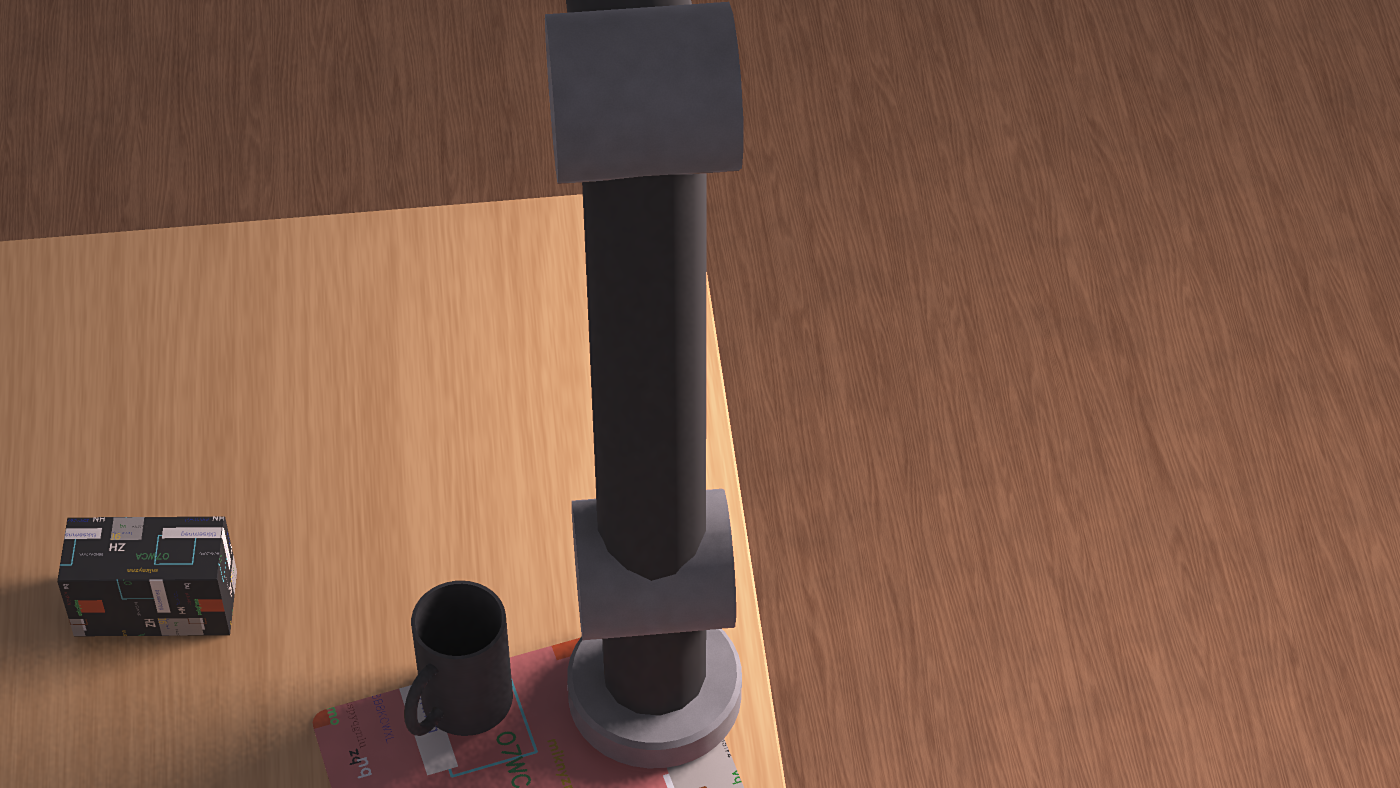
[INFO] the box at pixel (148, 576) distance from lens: 219 cm
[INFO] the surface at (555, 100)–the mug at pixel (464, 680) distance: 61 cm
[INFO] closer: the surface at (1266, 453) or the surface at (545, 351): the surface at (545, 351)
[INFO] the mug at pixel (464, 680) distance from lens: 213 cm
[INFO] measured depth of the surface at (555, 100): 167 cm
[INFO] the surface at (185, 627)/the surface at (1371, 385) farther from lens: the surface at (1371, 385)
